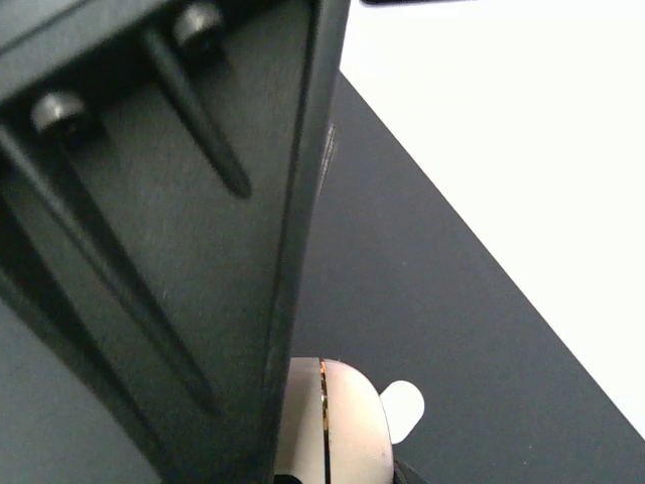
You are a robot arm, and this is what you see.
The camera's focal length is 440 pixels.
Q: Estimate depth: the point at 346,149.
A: 25.7 in.
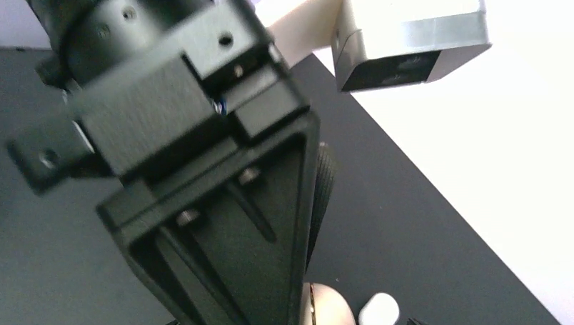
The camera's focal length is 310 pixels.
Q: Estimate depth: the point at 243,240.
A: 3.4 in.
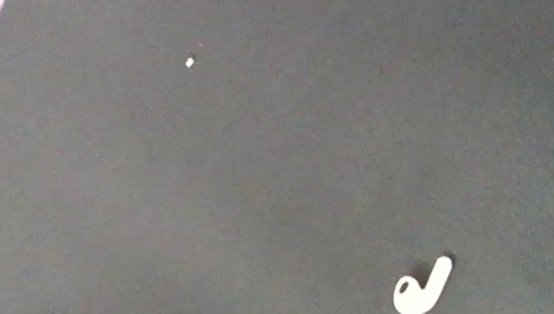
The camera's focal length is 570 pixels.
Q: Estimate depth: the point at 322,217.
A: 11.9 in.
